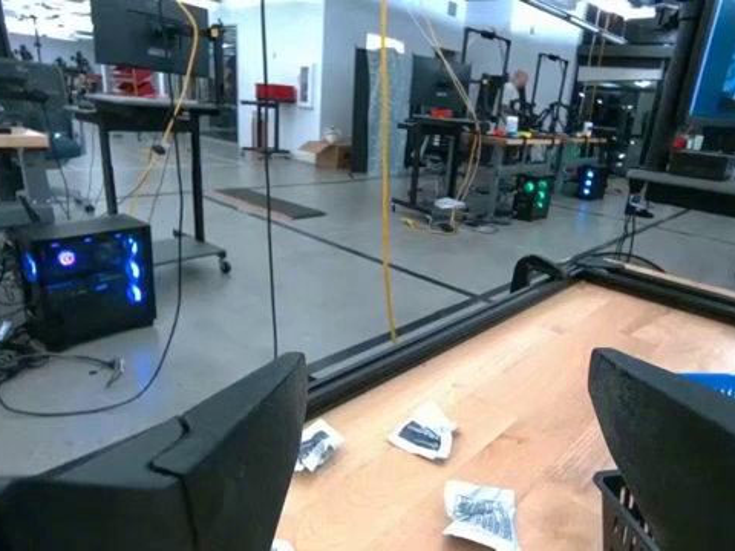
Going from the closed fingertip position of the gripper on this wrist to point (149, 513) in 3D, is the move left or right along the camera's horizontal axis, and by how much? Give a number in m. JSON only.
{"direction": "left", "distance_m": 0.040}

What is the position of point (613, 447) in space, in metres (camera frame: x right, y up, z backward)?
(0.048, -0.034, -0.094)

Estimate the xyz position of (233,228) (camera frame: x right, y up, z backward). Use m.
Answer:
(-0.860, 0.301, -3.269)

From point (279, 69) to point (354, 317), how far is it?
368.2 centimetres

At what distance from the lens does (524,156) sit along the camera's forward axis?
3.95m

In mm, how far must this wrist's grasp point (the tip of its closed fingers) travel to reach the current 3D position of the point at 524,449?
303

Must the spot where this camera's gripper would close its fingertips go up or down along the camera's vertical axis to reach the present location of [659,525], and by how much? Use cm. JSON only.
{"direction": "down", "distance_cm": 2.2}

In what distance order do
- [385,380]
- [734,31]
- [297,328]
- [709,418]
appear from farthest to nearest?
[297,328]
[734,31]
[385,380]
[709,418]

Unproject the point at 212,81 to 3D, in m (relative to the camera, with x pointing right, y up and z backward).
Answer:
(-0.711, 0.891, -2.329)

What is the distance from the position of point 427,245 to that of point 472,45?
88.18 inches

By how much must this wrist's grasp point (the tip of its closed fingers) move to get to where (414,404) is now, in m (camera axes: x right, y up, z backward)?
(0.023, -0.090, -0.310)

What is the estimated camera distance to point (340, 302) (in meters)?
2.26

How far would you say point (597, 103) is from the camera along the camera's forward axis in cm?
431.0

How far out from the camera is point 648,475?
0.267ft

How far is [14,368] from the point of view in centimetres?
166.4

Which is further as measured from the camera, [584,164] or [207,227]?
[584,164]

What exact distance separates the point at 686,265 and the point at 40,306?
3.23 meters

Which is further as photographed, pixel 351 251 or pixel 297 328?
pixel 351 251

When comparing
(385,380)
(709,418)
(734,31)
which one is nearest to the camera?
(709,418)

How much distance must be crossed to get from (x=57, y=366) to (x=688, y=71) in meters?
1.94

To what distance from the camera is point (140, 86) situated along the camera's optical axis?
350.8 cm

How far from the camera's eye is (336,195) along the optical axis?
13.642 feet

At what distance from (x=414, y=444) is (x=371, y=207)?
12.148 feet

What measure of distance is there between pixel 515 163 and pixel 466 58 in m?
1.06

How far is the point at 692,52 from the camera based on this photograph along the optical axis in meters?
0.88

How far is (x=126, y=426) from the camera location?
4.689ft

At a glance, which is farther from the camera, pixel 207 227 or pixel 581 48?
pixel 581 48
